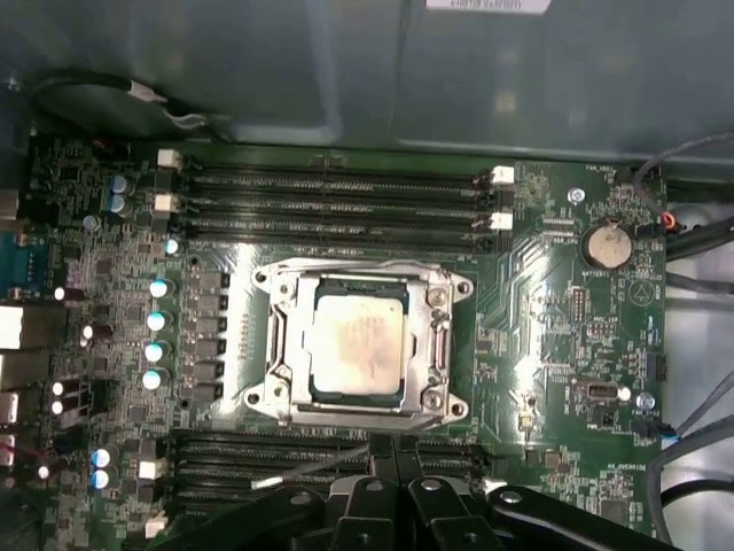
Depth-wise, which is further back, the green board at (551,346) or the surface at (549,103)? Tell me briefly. Probably the green board at (551,346).
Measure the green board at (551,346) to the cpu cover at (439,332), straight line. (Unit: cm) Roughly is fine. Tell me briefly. Close to 5 centimeters.
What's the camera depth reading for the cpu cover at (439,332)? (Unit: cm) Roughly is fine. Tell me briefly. About 21 centimeters.
